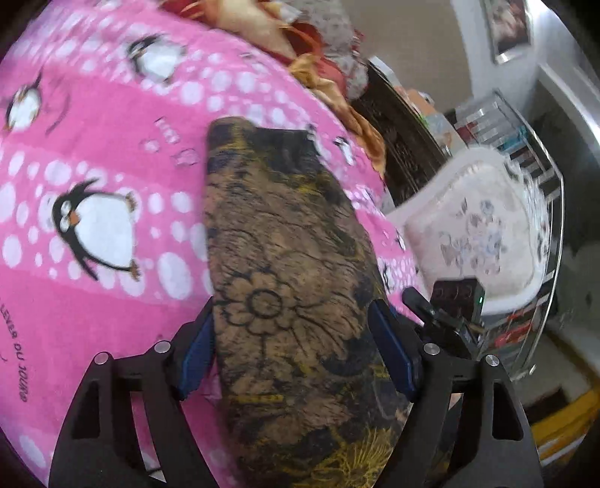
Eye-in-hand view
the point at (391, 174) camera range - 104 centimeters
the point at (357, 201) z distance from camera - 34 centimeters
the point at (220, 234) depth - 11 centimeters
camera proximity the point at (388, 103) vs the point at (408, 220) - the point at (408, 220)
